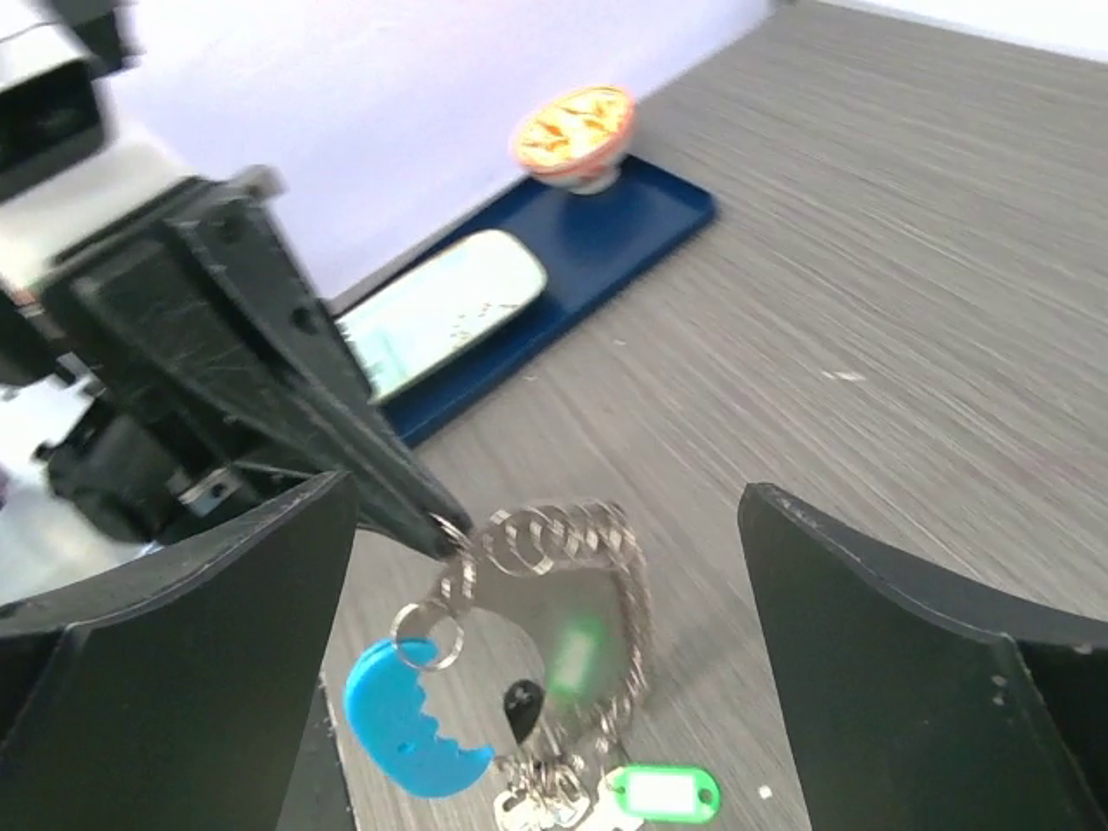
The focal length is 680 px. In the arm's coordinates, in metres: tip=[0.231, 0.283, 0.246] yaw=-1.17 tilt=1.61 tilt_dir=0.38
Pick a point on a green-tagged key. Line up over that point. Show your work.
Green-tagged key: pixel (651, 792)
Going straight down, the gripper lands at: (721, 772)
Gap right in the picture: about -0.032 m
Gap up in the picture: about -0.007 m
Picture right, in the arm's axes = (cos(yaw), sin(yaw)) = (cos(-1.17), sin(-1.17)) = (0.390, -0.921)
Picture up, in the arm's axes = (-sin(yaw), cos(yaw)) = (0.921, 0.390)
Move = gap right * picture right + gap up * picture up = -0.032 * (0.390, -0.921) + (-0.007) * (0.921, 0.390) = (-0.019, 0.027) m
Target = tip + move = (0.231, 0.283) + (-0.019, 0.027) = (0.212, 0.310) m
Distance to move = sqrt((-0.019)^2 + 0.027^2) = 0.033 m
Lined up before moving (within 0.02 m)? 0.033 >= 0.02, so no
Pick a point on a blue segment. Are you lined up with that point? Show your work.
Blue segment: pixel (425, 762)
Going straight down, the gripper lands at: (721, 772)
Gap right in the picture: about -0.098 m
Gap up in the picture: about -0.012 m
Picture right, in the arm's axes = (cos(yaw), sin(yaw)) = (cos(-1.17), sin(-1.17)) = (0.390, -0.921)
Picture up, in the arm's axes = (-sin(yaw), cos(yaw)) = (0.921, 0.390)
Move = gap right * picture right + gap up * picture up = -0.098 * (0.390, -0.921) + (-0.012) * (0.921, 0.390) = (-0.049, 0.086) m
Target = tip + move = (0.231, 0.283) + (-0.049, 0.086) = (0.182, 0.369) m
Distance to move = sqrt((-0.049)^2 + 0.086^2) = 0.099 m
Lined up (within 0.02 m)? 0.099 >= 0.02, so no
